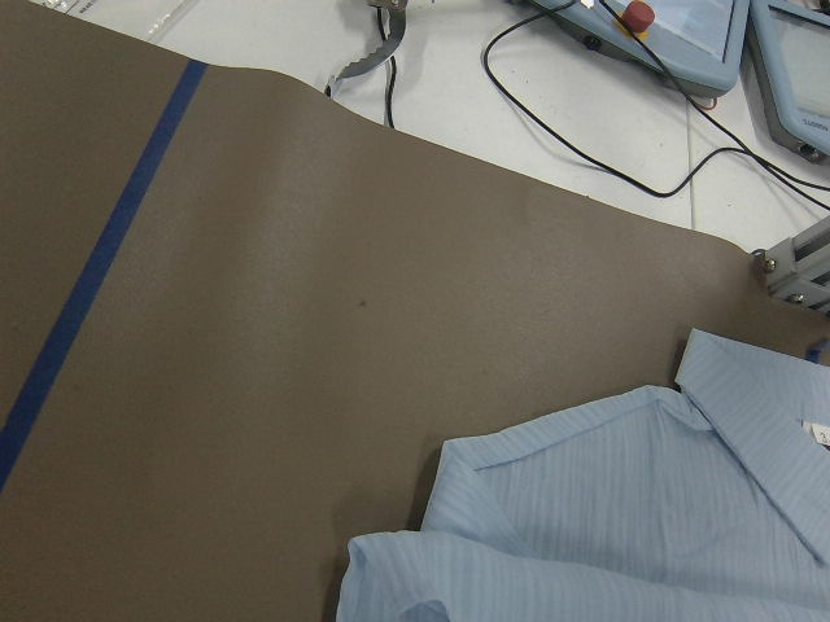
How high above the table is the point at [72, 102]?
around 0.0 cm
